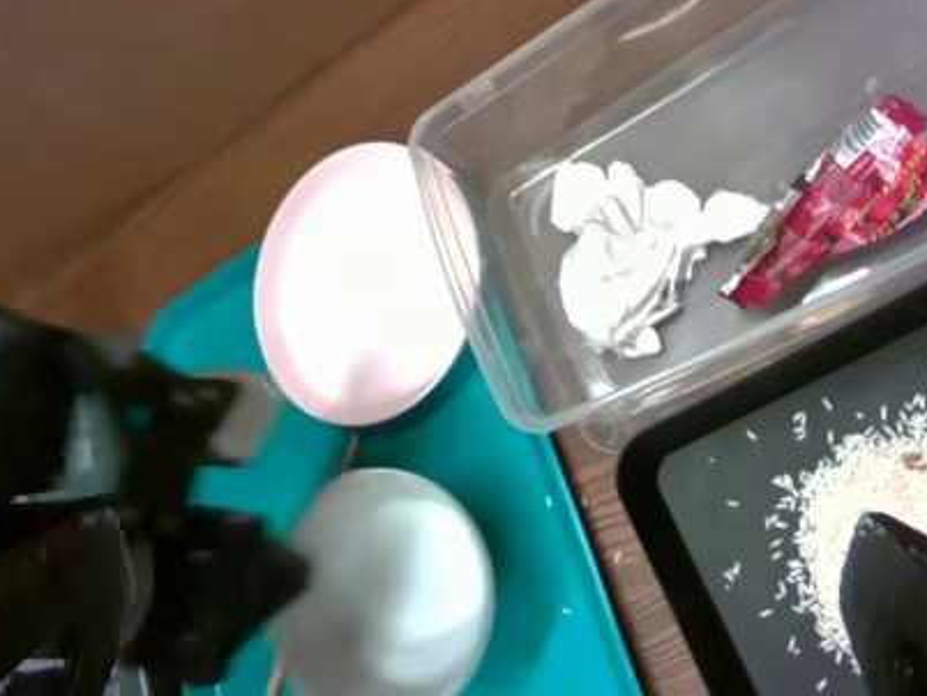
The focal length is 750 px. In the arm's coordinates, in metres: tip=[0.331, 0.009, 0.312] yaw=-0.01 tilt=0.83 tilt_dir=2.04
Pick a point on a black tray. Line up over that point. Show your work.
Black tray: pixel (720, 489)
Going straight down, the gripper lands at: (774, 511)
Offset right in the picture: about -0.025 m
Offset up in the picture: about 0.011 m
Picture right, in the arm's axes = (cos(yaw), sin(yaw)) = (cos(-0.01), sin(-0.01)) = (1.000, -0.010)
Picture up, in the arm's axes = (-sin(yaw), cos(yaw)) = (0.010, 1.000)
Move = offset right * picture right + offset up * picture up = -0.025 * (1.000, -0.010) + 0.011 * (0.010, 1.000) = (-0.025, 0.011) m
Target = tip + move = (0.331, 0.009) + (-0.025, 0.011) = (0.306, 0.020) m
Length of the move = sqrt((-0.025)^2 + 0.011^2) = 0.027 m
Lined up to begin with (within 0.02 m)? 0.027 >= 0.02, so no
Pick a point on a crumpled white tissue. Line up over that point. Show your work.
Crumpled white tissue: pixel (639, 245)
Going straight down, the gripper lands at: (774, 511)
Offset right in the picture: about -0.052 m
Offset up in the picture: about 0.137 m
Picture right, in the arm's axes = (cos(yaw), sin(yaw)) = (cos(-0.01), sin(-0.01)) = (1.000, -0.010)
Picture up, in the arm's axes = (-sin(yaw), cos(yaw)) = (0.010, 1.000)
Move = offset right * picture right + offset up * picture up = -0.052 * (1.000, -0.010) + 0.137 * (0.010, 1.000) = (-0.051, 0.138) m
Target = tip + move = (0.331, 0.009) + (-0.051, 0.138) = (0.280, 0.147) m
Length of the move = sqrt((-0.051)^2 + 0.138^2) = 0.147 m
Lined up to begin with (within 0.02 m)? 0.147 >= 0.02, so no
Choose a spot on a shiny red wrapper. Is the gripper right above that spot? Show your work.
Shiny red wrapper: pixel (854, 194)
Going straight down, the gripper lands at: (774, 511)
Offset right in the picture: about 0.054 m
Offset up in the picture: about 0.152 m
Picture right, in the arm's axes = (cos(yaw), sin(yaw)) = (cos(-0.01), sin(-0.01)) = (1.000, -0.010)
Picture up, in the arm's axes = (-sin(yaw), cos(yaw)) = (0.010, 1.000)
Move = offset right * picture right + offset up * picture up = 0.054 * (1.000, -0.010) + 0.152 * (0.010, 1.000) = (0.056, 0.151) m
Target = tip + move = (0.331, 0.009) + (0.056, 0.151) = (0.387, 0.160) m
Length of the move = sqrt(0.056^2 + 0.151^2) = 0.161 m
Lined up (within 0.02 m)? 0.161 >= 0.02, so no
